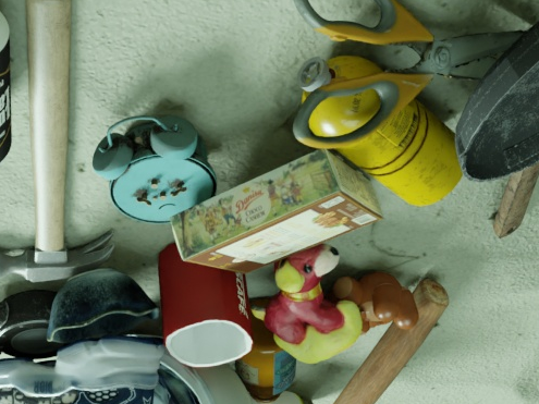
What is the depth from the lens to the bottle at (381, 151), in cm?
78.7
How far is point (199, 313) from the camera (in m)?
0.93
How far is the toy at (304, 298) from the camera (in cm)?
97.7
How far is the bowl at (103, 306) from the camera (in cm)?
94.4
